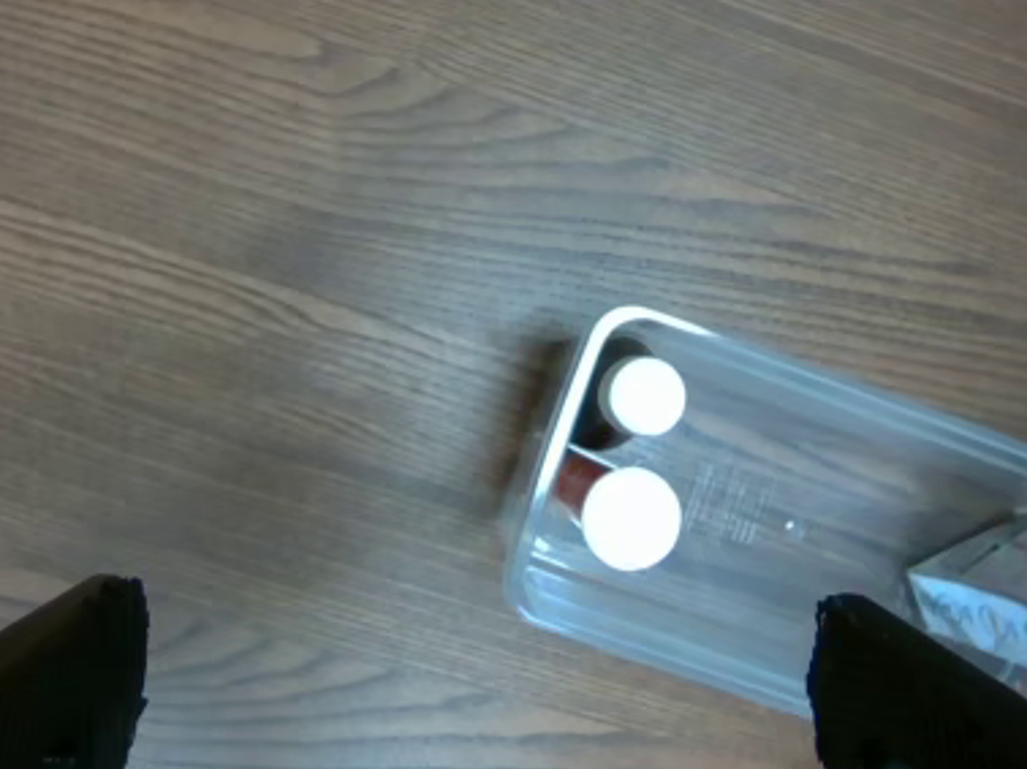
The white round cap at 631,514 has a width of 3 centimeters.
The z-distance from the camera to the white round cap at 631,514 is 30 centimeters.
